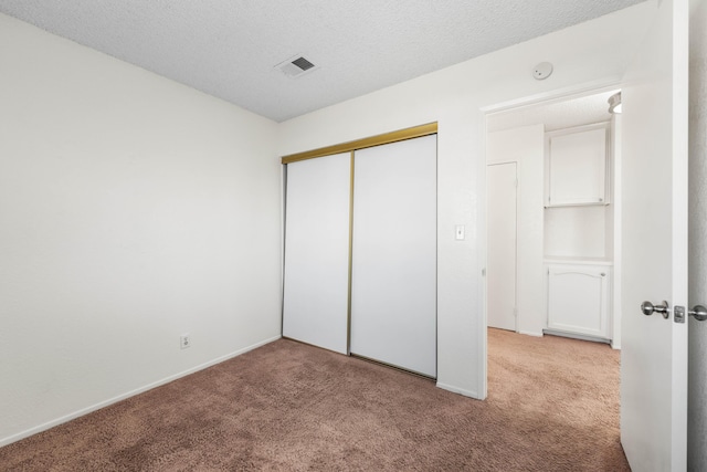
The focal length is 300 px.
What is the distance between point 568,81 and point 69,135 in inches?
125

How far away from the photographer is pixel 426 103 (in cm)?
237

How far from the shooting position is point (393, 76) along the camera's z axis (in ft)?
7.87

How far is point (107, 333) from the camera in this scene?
2074 mm

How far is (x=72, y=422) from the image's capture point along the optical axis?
1881 mm

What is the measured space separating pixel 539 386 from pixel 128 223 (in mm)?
3339

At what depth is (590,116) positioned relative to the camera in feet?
10.7

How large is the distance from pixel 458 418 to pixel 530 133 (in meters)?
3.22

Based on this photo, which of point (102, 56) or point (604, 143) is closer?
point (102, 56)

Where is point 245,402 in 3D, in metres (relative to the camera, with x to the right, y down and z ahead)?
(-0.77, 1.19, 2.11)

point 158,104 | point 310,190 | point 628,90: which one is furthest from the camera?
point 310,190

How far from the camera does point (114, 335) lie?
2.11 m

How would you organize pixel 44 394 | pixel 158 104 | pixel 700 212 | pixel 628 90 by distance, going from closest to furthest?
pixel 700 212, pixel 628 90, pixel 44 394, pixel 158 104

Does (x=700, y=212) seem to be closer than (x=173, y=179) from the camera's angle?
Yes

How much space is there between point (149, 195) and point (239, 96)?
3.90 feet

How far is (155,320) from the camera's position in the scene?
233cm

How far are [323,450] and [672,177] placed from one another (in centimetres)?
197

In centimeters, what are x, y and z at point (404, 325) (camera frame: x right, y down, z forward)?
(45, 78, 257)

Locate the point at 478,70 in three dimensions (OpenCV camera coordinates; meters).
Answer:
(0.90, -1.19, 2.13)

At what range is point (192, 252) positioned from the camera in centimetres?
258

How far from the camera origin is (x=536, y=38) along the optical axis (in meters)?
1.92

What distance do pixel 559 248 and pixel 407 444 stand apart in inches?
132

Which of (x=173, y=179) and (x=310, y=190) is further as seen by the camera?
(x=310, y=190)
